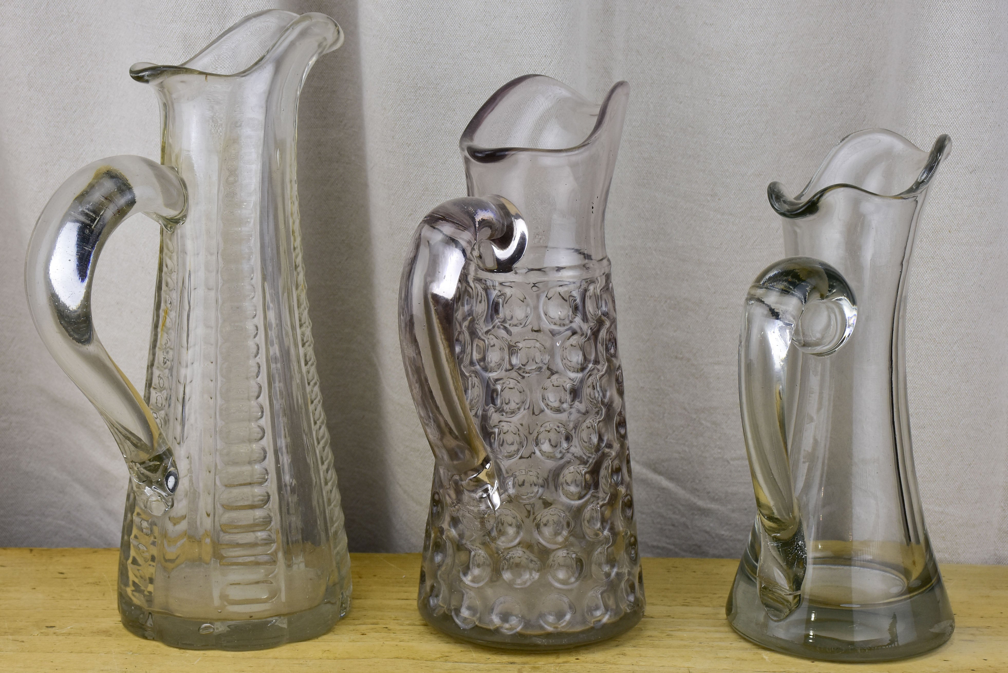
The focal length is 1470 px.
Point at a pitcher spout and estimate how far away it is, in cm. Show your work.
Location: (251, 49)
Edges: (130, 76), (338, 27)
Apparent span = √((338 - 130)² + (76 - 27)²) = 214 px
True span ≈ 10.1 cm
Depth = focal length × true span / apparent span = 1470 × 10.1 / 214 = 69.4 cm
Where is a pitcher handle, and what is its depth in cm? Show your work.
Location: (763, 378)
Edges: (769, 615), (796, 257)
Apparent span = √((796 - 769)² + (615 - 257)²) = 359 px
True span ≈ 15.5 cm
Depth = focal length × true span / apparent span = 1470 × 15.5 / 359 = 63.5 cm
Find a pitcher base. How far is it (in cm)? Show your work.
Location: (228, 629)
Edges: (123, 625), (331, 627)
Apparent span = √((331 - 123)² + (627 - 625)²) = 208 px
True span ≈ 9.5 cm
Depth = focal length × true span / apparent span = 1470 × 9.5 / 208 = 67.1 cm
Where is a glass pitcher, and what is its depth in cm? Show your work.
Location: (212, 353)
Edges: (197, 55), (227, 646)
Apparent span = √((227 - 197)² + (646 - 55)²) = 592 px
True span ≈ 27.0 cm
Depth = focal length × true span / apparent span = 1470 × 27.0 / 592 = 67.0 cm
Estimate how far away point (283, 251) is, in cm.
68.7
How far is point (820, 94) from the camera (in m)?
0.79
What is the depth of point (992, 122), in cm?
77.9
